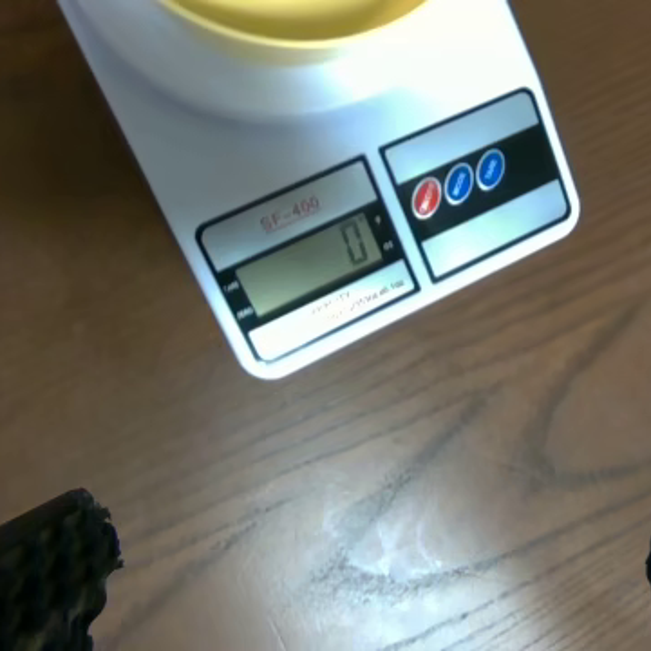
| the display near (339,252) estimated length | 51 mm. |
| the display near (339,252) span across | 19 mm. |
